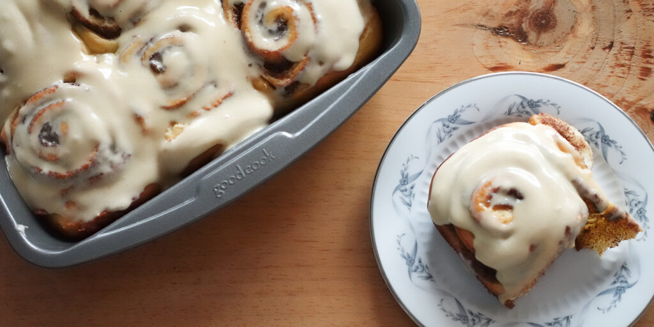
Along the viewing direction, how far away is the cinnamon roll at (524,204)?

0.419 m

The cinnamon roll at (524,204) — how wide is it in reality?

0.090 m

